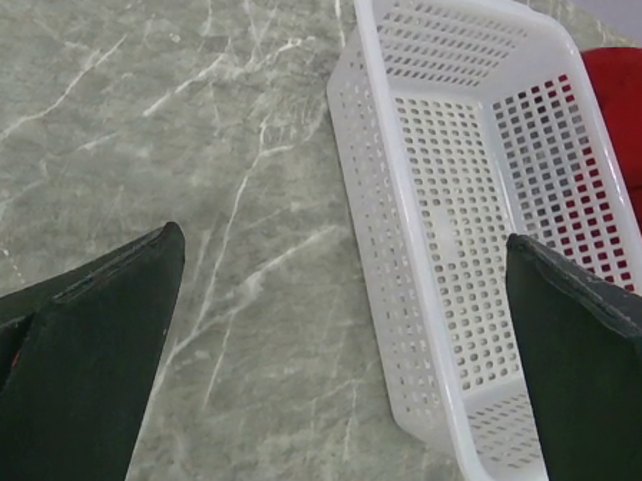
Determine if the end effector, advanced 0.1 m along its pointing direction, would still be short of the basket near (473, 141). Yes
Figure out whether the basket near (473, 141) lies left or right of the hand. Right
